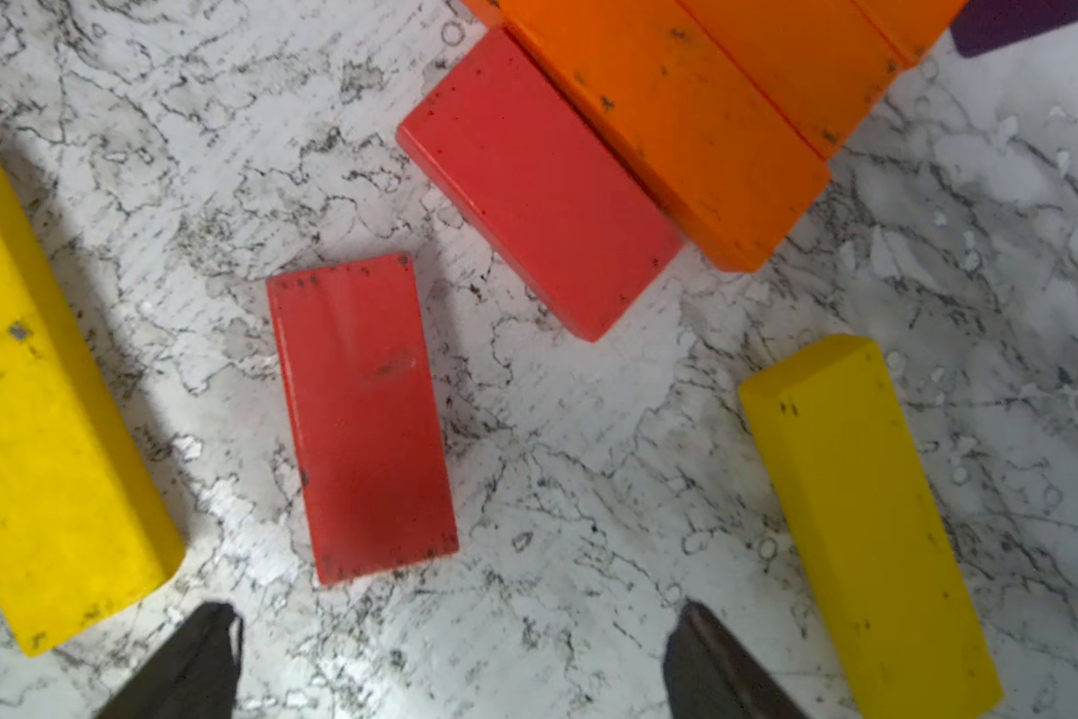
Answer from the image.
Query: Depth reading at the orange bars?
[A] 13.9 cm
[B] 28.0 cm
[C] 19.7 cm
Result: A
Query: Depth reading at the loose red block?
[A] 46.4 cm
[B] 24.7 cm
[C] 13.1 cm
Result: C
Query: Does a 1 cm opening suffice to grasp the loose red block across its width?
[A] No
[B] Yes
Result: A
